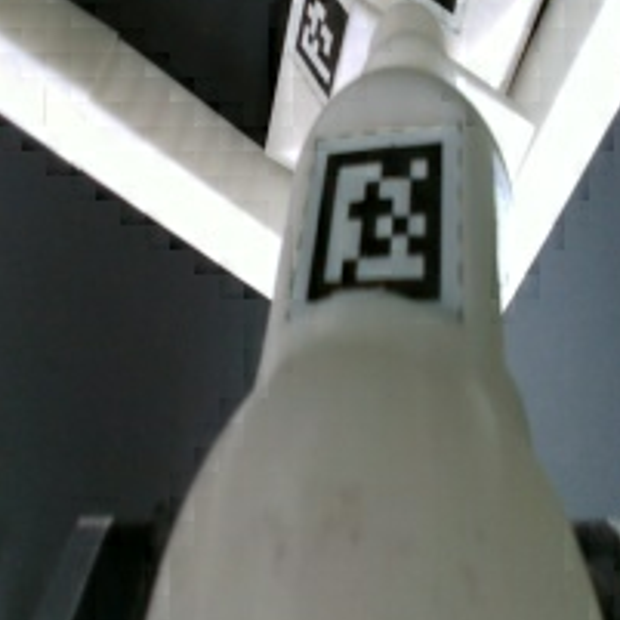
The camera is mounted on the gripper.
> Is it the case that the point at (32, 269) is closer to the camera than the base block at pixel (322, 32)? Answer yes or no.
No
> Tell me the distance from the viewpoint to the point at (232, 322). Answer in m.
0.264 m
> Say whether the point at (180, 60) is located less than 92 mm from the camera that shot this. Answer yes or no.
No
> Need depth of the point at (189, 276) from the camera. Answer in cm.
25.4 cm
